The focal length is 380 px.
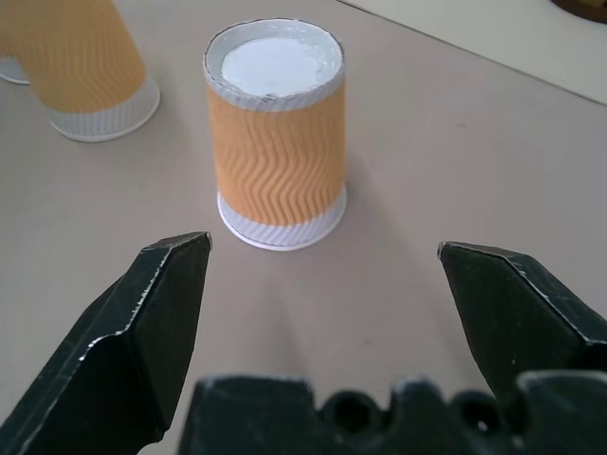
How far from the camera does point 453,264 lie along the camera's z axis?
0.315 feet

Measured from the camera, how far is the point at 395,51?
0.955 ft

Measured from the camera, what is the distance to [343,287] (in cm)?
18.2

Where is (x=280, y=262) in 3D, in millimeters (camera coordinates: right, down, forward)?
(-9, 18, 190)

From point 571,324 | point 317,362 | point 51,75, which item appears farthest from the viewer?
point 51,75

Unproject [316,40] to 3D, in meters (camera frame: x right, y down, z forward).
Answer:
(0.007, -0.075, 0.151)

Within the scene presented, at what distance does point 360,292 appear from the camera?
181 mm

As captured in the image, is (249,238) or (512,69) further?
(512,69)

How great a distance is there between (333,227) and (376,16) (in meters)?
0.221

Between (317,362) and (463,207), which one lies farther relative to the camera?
(463,207)

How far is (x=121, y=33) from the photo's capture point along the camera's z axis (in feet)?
0.719

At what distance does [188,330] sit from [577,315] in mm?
74

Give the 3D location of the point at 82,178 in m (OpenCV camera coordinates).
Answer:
(-0.128, -0.028, 0.220)

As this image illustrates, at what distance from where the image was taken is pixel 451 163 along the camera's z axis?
22.6 cm

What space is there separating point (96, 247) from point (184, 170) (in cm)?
6.5

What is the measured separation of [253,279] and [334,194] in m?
0.057

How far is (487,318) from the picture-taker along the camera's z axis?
0.081 m

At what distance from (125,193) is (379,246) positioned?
145 mm

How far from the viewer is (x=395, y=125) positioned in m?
0.244

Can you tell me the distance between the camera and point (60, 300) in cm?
17.8

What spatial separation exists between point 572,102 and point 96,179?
1.045ft

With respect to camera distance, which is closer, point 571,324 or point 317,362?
point 571,324

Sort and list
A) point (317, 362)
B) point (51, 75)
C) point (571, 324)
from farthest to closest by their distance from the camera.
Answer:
1. point (51, 75)
2. point (317, 362)
3. point (571, 324)
